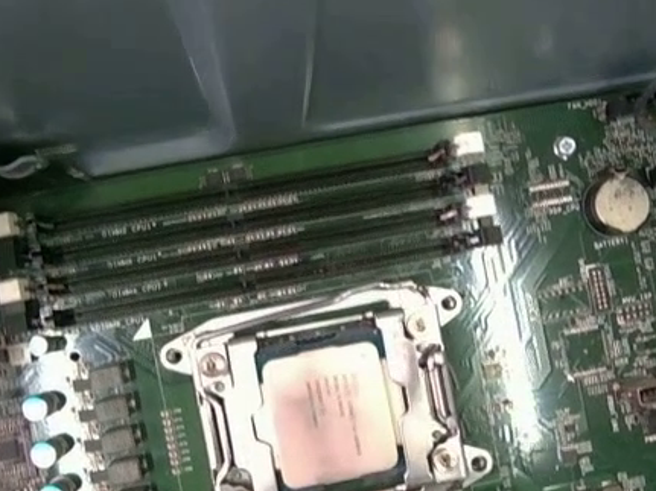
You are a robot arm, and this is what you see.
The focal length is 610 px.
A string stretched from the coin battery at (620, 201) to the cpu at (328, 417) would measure 5 inches.
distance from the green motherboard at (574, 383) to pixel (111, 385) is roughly 6 inches
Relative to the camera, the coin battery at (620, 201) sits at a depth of 8 inches.
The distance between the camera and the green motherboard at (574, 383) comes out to 8 inches.
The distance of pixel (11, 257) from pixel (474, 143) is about 6 inches.
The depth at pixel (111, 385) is 7 inches.
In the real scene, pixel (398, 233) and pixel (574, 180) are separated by 3 inches, point to point.
